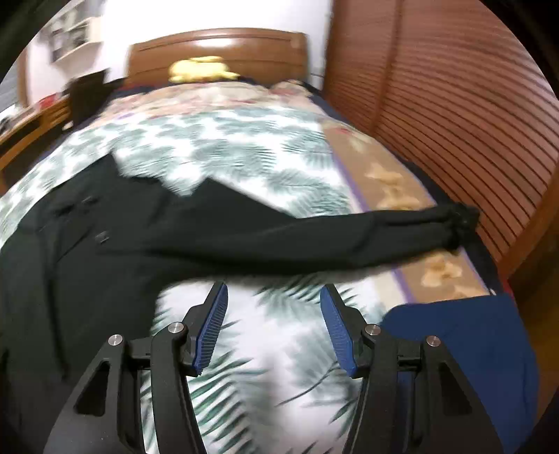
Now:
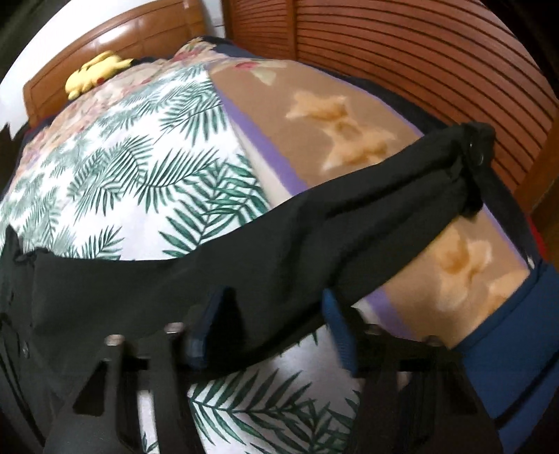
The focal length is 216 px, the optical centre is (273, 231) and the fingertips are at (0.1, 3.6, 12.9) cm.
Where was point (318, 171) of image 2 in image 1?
[376, 207]
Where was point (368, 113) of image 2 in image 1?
[410, 187]
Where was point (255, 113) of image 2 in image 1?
[349, 166]
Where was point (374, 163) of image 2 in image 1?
[405, 210]
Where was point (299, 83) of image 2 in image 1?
[376, 157]
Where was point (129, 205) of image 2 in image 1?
[254, 185]
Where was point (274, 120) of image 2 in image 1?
[359, 175]
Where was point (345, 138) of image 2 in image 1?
[393, 196]
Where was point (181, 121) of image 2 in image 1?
[302, 152]
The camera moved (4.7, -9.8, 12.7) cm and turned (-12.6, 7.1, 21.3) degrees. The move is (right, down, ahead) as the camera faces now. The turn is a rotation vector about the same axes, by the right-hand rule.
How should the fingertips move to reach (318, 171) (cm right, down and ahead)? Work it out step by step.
In image 1: (376, 207)
Lens distortion: too large to triangulate
Depth by eye: about 15.8 cm
Right of the camera: about 3.4 cm
Down from the camera: about -4.6 cm
From the fingertips = (right, down, depth) - fingertips = (3.4, -4.6, 15.8) - (0.1, 3.6, 12.9) = (3.3, -8.2, 2.9) cm
Would the fingertips close on that exact spot? no
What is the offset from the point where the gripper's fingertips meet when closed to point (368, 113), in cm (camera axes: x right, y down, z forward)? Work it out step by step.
In image 1: (410, 187)
Lens distortion: too large to triangulate
Depth by eye: about 17.5 cm
Right of the camera: about 9.5 cm
Down from the camera: about -11.7 cm
From the fingertips = (right, down, depth) - fingertips = (9.5, -11.7, 17.5) - (0.1, 3.6, 12.9) = (9.4, -15.3, 4.6) cm
Would the fingertips close on that exact spot? no
